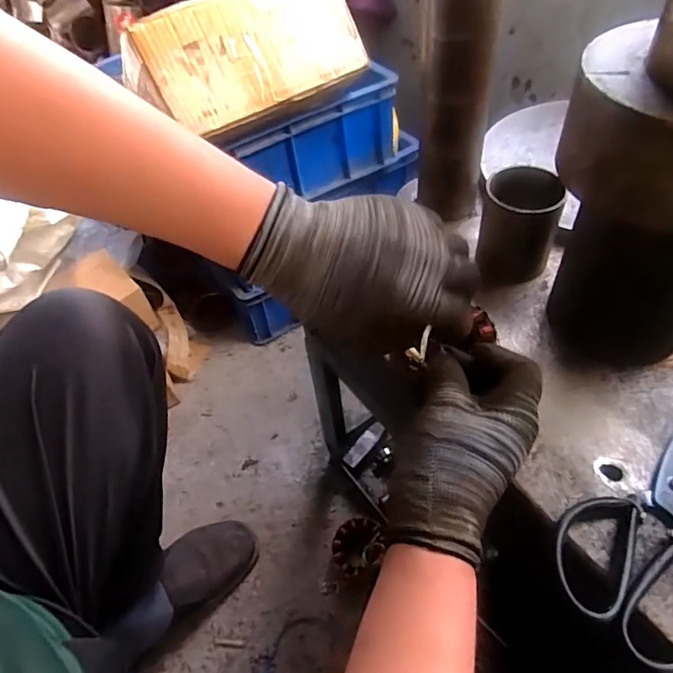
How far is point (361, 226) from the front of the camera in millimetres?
325

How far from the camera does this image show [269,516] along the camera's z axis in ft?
2.731

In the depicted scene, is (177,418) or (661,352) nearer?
(661,352)

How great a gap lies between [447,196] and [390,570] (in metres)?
0.384

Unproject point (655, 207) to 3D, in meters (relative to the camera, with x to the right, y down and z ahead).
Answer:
(0.187, -0.076, 0.301)

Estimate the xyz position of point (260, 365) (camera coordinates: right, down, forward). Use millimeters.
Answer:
(-149, 57, 1027)

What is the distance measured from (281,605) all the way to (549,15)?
1182mm

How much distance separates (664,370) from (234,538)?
61.5 centimetres

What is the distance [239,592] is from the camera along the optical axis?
0.766 m

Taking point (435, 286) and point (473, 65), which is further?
point (473, 65)

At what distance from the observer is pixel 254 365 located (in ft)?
3.369

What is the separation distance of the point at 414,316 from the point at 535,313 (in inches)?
8.00

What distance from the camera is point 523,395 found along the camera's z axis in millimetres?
334

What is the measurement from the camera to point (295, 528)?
82.2 centimetres

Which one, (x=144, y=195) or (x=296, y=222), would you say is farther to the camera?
(x=296, y=222)

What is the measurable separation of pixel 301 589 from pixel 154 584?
210 millimetres

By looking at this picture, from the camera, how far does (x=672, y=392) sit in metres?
0.413

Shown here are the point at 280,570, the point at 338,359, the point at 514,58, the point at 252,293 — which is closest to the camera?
the point at 338,359

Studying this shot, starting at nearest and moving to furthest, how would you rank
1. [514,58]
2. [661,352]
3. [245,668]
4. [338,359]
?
[661,352], [338,359], [245,668], [514,58]

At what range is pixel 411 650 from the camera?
0.263 m

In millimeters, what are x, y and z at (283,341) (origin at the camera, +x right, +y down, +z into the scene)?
(-108, 9, 1061)

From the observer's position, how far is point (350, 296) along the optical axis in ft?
1.068

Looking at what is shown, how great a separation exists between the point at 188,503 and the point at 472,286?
0.699 m
